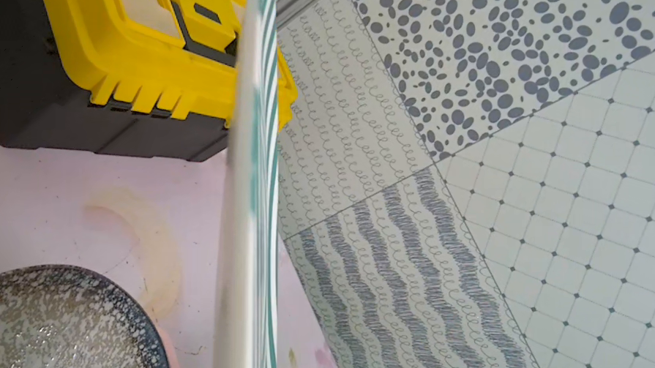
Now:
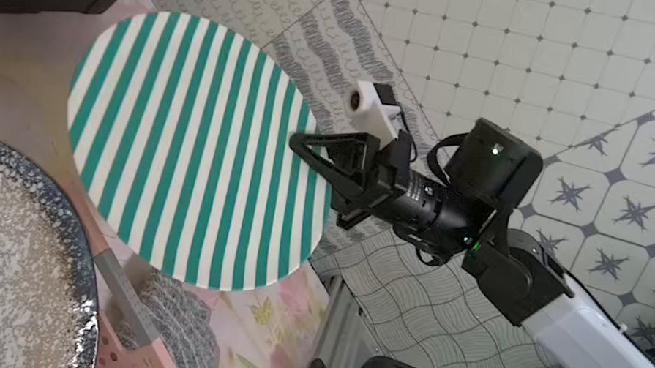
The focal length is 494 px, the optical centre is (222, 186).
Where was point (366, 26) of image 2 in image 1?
[449, 208]
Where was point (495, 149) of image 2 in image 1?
moved
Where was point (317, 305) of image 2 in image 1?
out of view
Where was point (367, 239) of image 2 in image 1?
out of view
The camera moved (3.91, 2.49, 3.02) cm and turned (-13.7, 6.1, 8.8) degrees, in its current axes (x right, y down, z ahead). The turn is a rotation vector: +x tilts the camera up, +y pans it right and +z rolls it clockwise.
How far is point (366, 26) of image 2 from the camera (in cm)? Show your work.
Same point in image 1: (449, 208)
Lens distortion: small, but non-square pixels can throw off triangulation
Depth by eye: about 74.1 cm
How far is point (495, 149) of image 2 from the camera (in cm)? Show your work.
Same point in image 1: it moved, so can't triangulate
Depth by eye: about 45.9 cm
